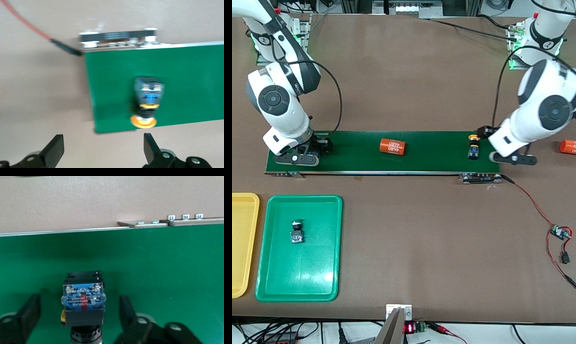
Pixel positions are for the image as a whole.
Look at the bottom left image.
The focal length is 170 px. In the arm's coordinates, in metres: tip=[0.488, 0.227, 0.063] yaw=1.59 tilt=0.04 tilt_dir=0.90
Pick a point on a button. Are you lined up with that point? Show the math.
Button: at (82, 302)
Where the gripper would land: (81, 301)
Error right in the picture ≈ 0.002 m
Error up in the picture ≈ 0.019 m
Picture right, in the arm's axes = (cos(yaw), sin(yaw)) = (cos(1.59), sin(1.59)) = (-0.019, 1.000)
Picture up, in the arm's axes = (-sin(yaw), cos(yaw)) = (-1.000, -0.019)
Move = error right × picture right + error up × picture up = 0.002 × (-0.019, 1.000) + 0.019 × (-1.000, -0.019) = (-0.019, 0.002) m
Goal = tip + move = (0.488, 0.227) + (-0.019, 0.002) = (0.469, 0.229) m
Distance to move = √((-0.019)² + 0.002²) = 0.019 m
Lined up (within 0.02 m)? 0.019 < 0.02, so yes
